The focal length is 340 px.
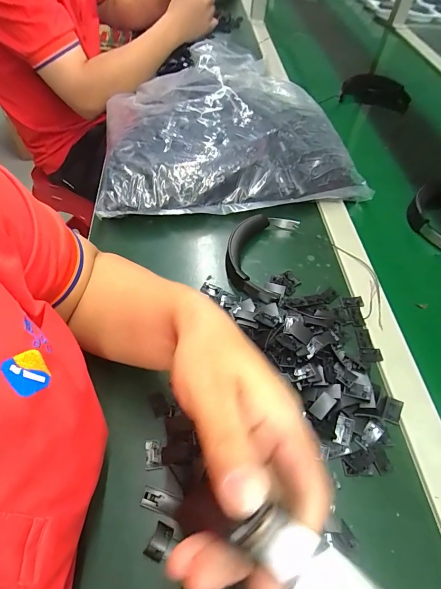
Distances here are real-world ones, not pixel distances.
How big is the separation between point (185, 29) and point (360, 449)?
0.88 metres

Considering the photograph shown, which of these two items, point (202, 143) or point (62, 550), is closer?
point (62, 550)

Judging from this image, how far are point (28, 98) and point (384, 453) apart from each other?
3.149 ft

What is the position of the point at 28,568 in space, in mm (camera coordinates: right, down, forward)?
(-97, 138, 163)

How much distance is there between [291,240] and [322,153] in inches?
5.91

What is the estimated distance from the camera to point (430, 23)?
123.7 centimetres

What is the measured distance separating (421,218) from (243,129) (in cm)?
29.2

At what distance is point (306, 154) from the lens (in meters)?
0.54

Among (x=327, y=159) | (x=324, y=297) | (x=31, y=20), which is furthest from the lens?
(x=31, y=20)

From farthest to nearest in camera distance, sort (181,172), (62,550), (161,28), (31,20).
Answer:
1. (161,28)
2. (31,20)
3. (181,172)
4. (62,550)

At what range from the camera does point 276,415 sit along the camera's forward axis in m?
0.16

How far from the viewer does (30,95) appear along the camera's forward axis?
78.0cm

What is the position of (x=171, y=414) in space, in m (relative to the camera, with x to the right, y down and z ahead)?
(-0.049, 0.120, 0.336)

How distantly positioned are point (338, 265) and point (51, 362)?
38.6 cm

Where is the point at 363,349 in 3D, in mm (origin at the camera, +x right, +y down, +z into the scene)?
(162, 63, 397)

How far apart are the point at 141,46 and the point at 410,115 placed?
63.6 centimetres

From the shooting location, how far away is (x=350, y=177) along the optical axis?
55.1 centimetres

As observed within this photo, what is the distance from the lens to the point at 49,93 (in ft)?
2.44

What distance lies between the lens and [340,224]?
0.53 m

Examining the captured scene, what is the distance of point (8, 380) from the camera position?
0.18m

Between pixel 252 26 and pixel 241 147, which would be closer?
pixel 241 147

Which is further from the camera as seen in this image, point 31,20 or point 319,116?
point 31,20

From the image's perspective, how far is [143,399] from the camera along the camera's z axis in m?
0.36
